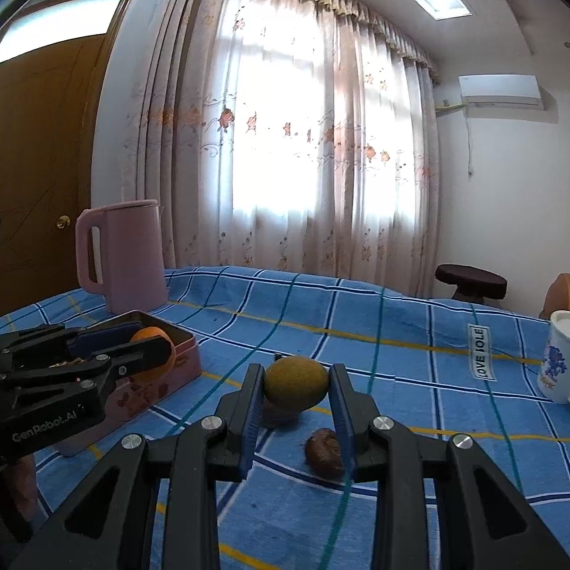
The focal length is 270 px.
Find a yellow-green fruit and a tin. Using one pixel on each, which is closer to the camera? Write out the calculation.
Yellow-green fruit: pixel (297, 388), depth ≈ 10.6 cm
Tin: pixel (186, 347), depth ≈ 27.1 cm
Depths: 10.6 < 27.1
Closer to the camera: yellow-green fruit
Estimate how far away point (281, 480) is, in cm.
16.7
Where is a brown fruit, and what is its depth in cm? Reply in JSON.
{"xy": [325, 446], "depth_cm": 17.4}
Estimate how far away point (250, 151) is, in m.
1.093
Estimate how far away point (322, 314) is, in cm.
41.5
